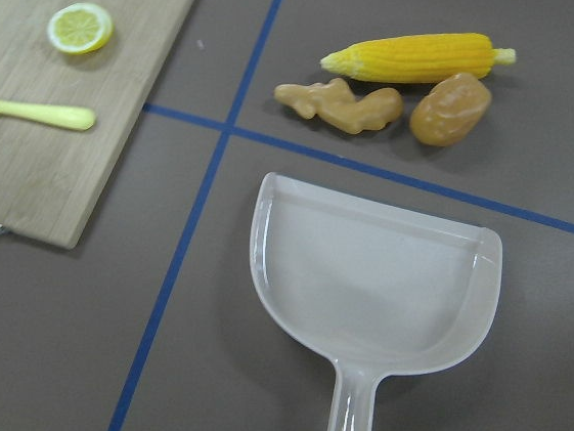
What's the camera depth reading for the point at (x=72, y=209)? 45.1 centimetres
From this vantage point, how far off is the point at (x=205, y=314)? 44.3 centimetres
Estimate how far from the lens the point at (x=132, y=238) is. 46.1 centimetres
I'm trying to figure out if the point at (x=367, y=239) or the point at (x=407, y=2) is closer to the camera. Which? the point at (x=367, y=239)
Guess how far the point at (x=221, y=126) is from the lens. 50.6 centimetres
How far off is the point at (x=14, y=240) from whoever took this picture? 45.4 centimetres
